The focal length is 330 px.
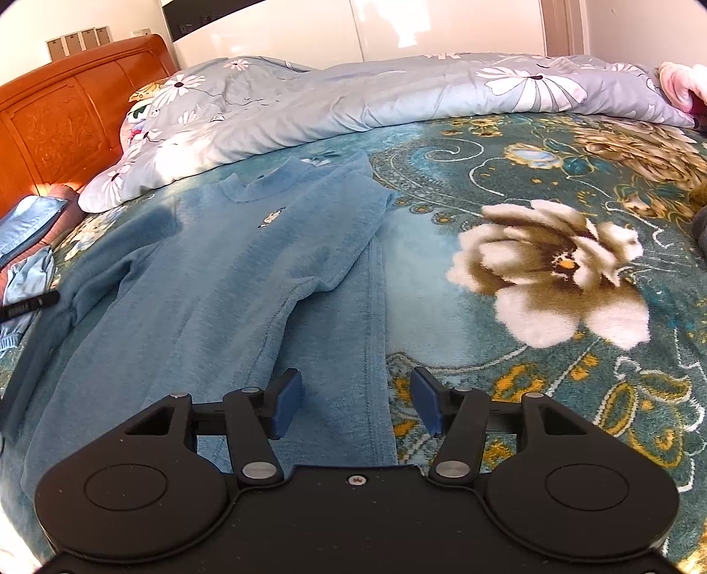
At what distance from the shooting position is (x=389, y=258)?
0.24 m

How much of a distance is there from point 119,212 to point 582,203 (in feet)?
2.79

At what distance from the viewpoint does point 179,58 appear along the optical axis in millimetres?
1370

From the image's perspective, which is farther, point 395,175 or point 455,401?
point 395,175

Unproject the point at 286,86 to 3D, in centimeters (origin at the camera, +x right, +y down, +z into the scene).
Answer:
(-28.0, -80.4, 106.8)

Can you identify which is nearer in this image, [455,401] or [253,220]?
[455,401]

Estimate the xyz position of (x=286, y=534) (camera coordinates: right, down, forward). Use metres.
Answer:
(-0.011, 0.037, 0.040)

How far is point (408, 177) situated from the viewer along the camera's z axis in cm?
34.0

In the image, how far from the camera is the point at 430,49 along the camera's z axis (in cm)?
135.4

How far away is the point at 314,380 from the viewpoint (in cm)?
17.8

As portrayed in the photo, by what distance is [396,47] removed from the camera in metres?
1.37

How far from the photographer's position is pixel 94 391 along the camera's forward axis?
0.21 meters

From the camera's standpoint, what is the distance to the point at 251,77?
3.590 feet

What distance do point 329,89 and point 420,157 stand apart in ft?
1.44

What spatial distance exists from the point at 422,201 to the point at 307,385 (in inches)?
8.02

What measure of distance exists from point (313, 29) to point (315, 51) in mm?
136

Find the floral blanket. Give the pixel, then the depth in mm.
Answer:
[553,265], 198 mm

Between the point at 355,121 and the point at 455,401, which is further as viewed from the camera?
the point at 355,121
